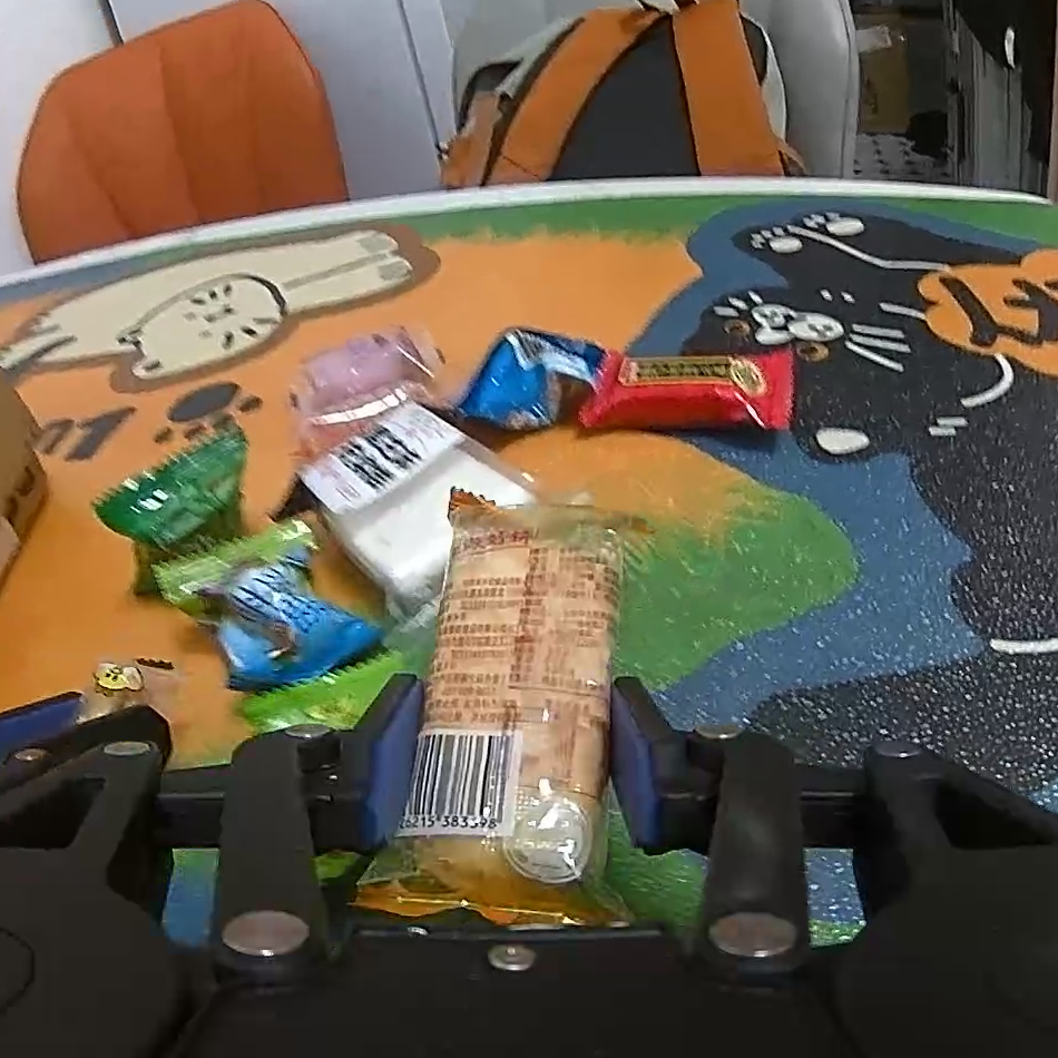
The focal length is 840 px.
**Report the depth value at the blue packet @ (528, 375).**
287 millimeters.

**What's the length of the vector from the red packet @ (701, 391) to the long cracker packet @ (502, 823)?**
185 millimeters.

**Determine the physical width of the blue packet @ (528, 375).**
37 millimeters.

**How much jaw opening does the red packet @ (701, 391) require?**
25 millimeters.

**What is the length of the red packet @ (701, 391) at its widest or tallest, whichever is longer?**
68 millimeters.

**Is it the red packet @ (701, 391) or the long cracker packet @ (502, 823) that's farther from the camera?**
The red packet.

